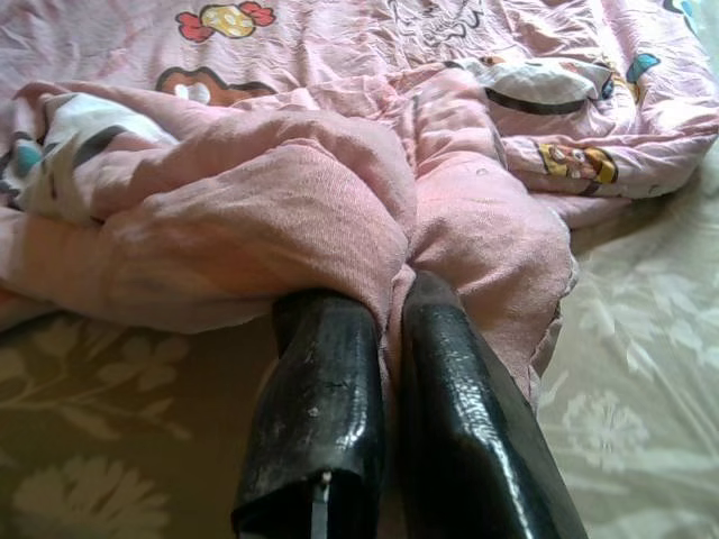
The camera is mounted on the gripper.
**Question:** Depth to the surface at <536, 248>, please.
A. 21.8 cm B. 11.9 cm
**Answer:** B.

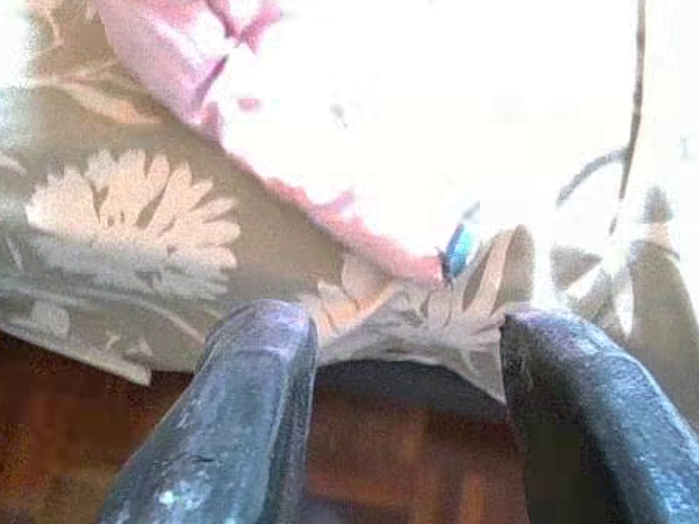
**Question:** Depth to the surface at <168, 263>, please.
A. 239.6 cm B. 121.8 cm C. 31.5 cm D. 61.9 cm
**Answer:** C.

